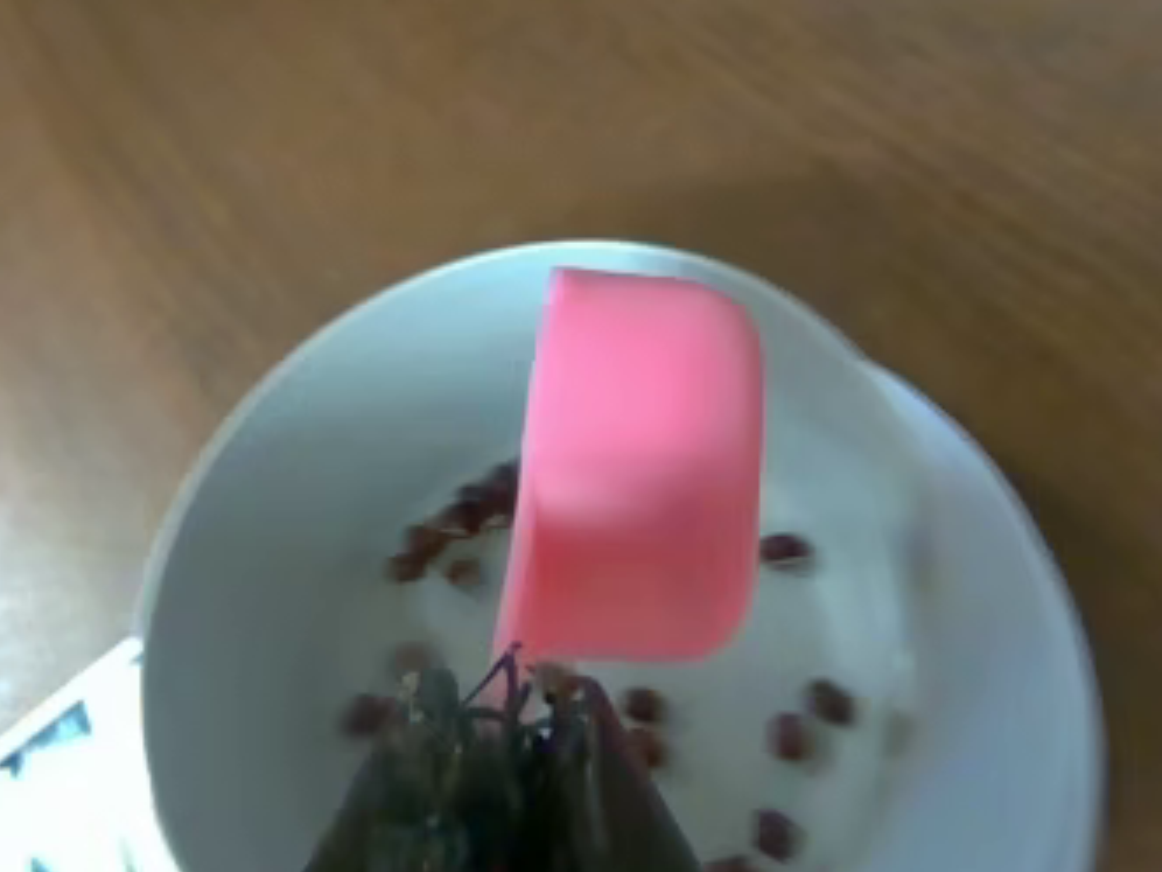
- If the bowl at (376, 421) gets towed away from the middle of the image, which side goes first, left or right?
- left
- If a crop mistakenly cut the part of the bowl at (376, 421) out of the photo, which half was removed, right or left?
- left
